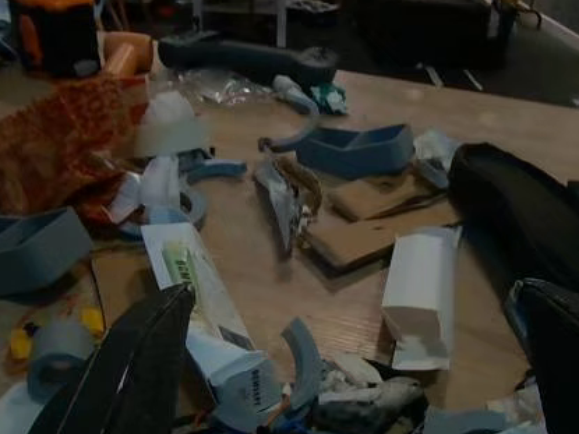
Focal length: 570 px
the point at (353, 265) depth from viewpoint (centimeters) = 35.8
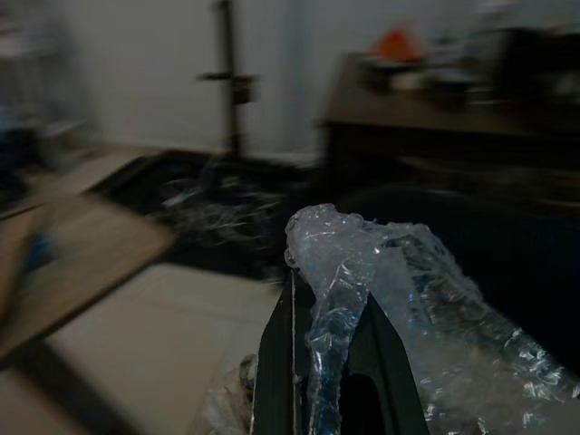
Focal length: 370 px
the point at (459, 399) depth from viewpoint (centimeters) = 10.3
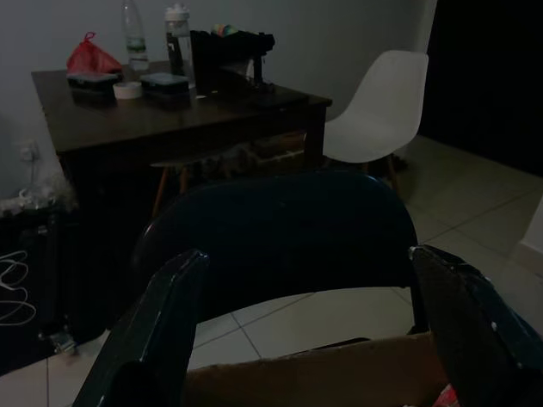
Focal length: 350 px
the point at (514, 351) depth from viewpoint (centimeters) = 6.5
